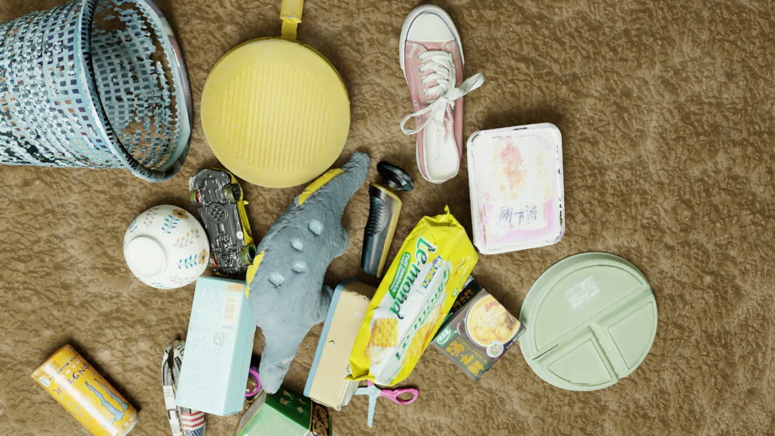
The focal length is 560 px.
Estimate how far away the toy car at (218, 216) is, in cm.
75.1
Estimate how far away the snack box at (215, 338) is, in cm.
74.2
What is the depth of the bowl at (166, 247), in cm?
72.5
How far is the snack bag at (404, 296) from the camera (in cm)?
74.4
